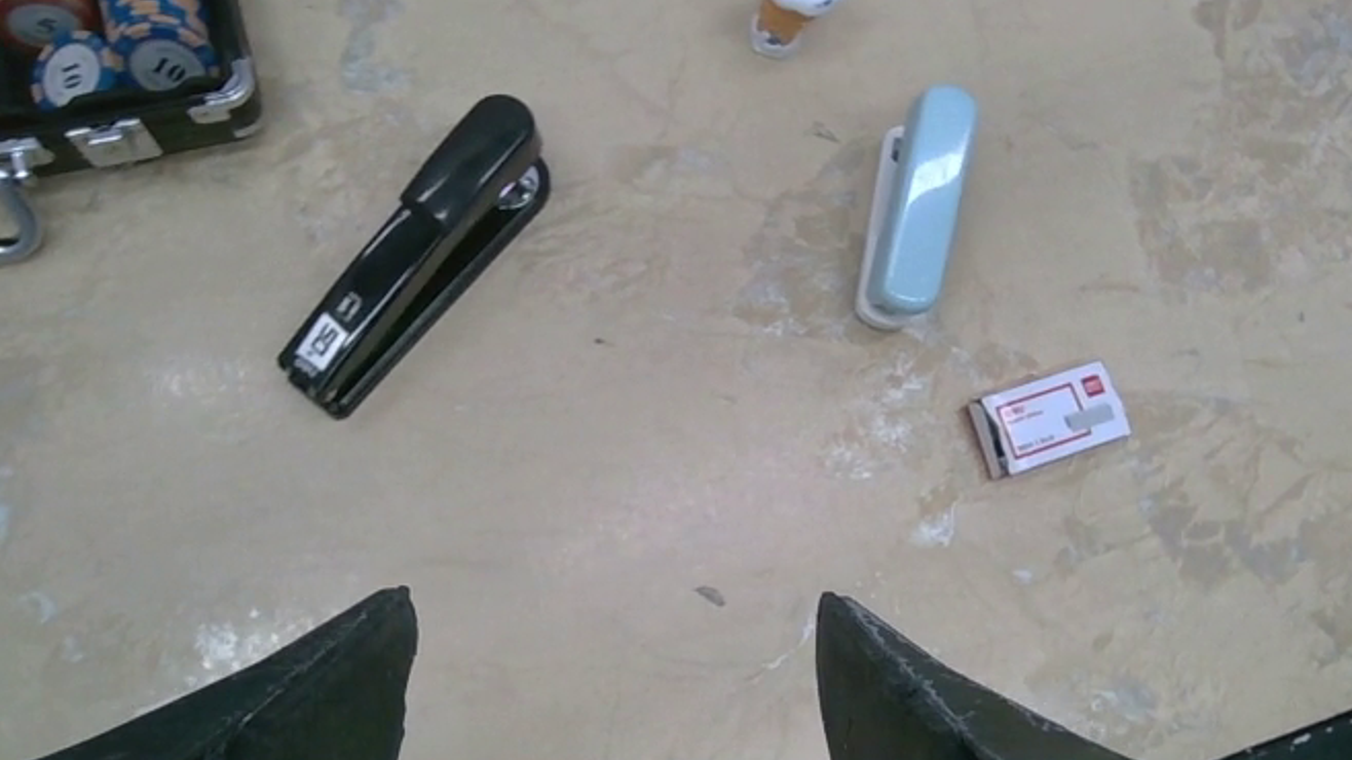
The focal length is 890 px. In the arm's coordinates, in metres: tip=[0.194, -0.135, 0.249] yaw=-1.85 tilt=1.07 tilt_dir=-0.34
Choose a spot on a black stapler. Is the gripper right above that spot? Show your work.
Black stapler: pixel (420, 253)
Where the gripper would land: (571, 643)
Offset right in the picture ≈ -0.068 m
Offset up in the picture ≈ 0.152 m
Picture right, in the arm's axes = (cos(yaw), sin(yaw)) = (cos(-1.85), sin(-1.85)) = (-0.276, -0.961)
Picture up, in the arm's axes = (-sin(yaw), cos(yaw)) = (0.961, -0.276)
Move = offset right * picture right + offset up * picture up = -0.068 * (-0.276, -0.961) + 0.152 * (0.961, -0.276) = (0.165, 0.023) m
New position = tip + move = (0.194, -0.135) + (0.165, 0.023) = (0.359, -0.112) m
Length of the move = sqrt(0.165^2 + 0.023^2) = 0.167 m
Lined up (within 0.02 m)? 0.167 >= 0.02, so no
